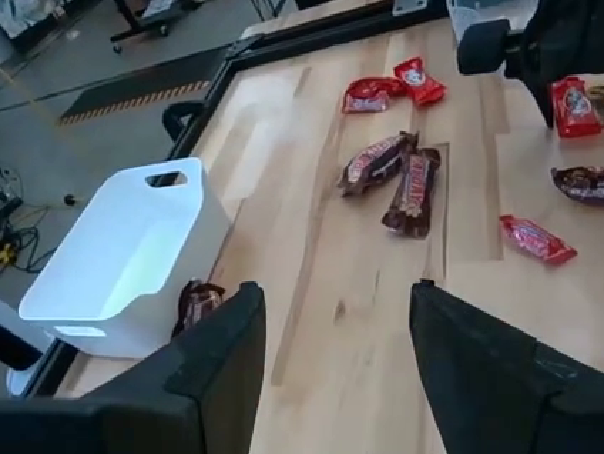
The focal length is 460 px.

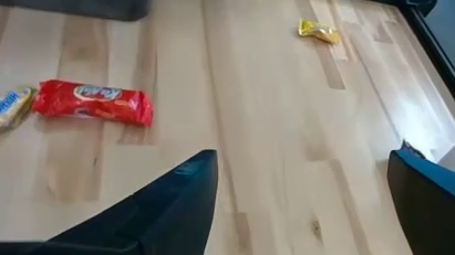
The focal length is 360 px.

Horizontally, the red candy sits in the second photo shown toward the left.
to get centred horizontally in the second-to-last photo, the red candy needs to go left.
